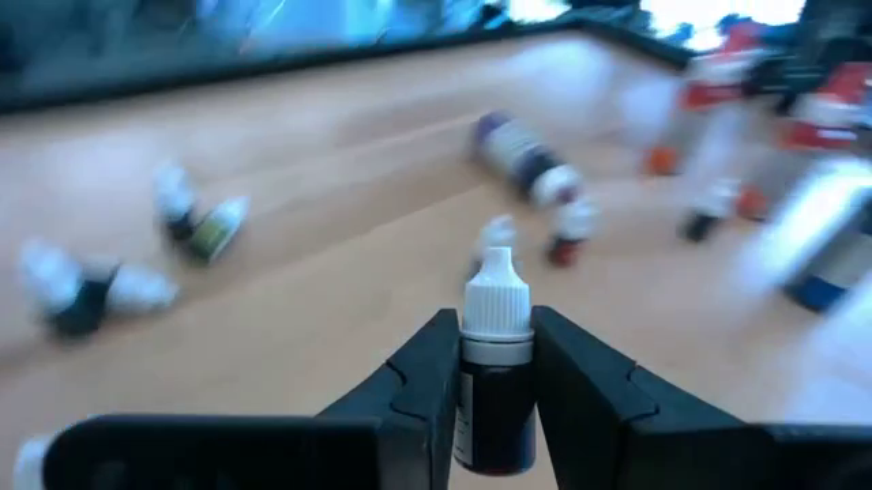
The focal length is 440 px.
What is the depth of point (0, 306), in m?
0.204
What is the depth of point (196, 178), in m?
0.296
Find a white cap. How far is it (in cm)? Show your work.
Location: (497, 291)
Opposite edges: (496, 248), (496, 342)
Size in the image = 342 - 248 = 94 px
Real size ≈ 2.1 cm
Distance from the camera = focal length × real size / size in the image = 440 × 2.1 / 94 = 9.8 cm
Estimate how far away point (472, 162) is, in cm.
36.5
